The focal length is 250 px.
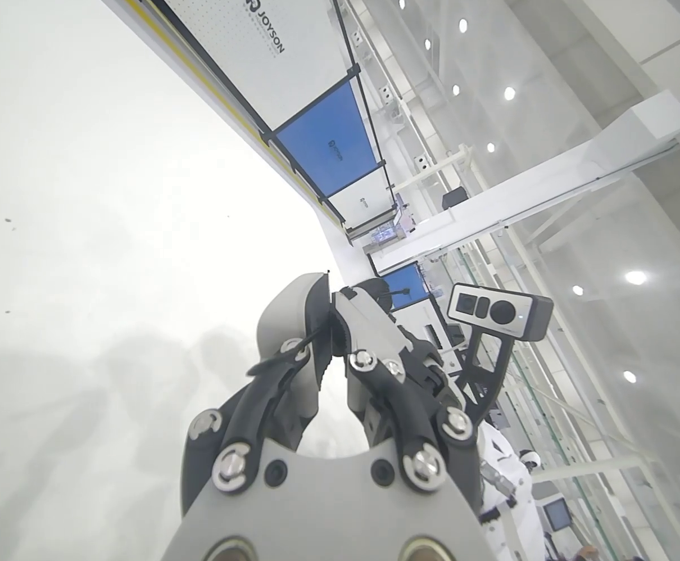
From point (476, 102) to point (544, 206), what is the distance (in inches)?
95.39

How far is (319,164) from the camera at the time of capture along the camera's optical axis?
7.427ft

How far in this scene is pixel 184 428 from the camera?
159mm

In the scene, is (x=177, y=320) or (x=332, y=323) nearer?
(x=332, y=323)

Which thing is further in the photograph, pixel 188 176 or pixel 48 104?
pixel 188 176

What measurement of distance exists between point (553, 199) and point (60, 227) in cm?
350.1

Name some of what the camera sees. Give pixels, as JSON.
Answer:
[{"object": "zip tie", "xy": [295, 346]}]

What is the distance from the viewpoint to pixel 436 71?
4.552 m

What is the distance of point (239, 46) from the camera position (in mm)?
1388

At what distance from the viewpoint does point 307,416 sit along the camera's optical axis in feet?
0.318

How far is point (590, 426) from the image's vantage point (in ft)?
13.378

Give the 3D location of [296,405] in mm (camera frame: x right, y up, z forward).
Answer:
(-17, -47, 92)

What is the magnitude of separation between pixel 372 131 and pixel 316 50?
76.5 cm

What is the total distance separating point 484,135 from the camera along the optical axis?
4.134m

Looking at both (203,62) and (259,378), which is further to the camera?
(203,62)

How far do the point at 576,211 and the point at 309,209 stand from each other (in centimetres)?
414.8

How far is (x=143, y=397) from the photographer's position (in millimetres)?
144

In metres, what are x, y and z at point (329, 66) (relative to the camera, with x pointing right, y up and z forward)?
(-0.074, 1.362, 1.611)
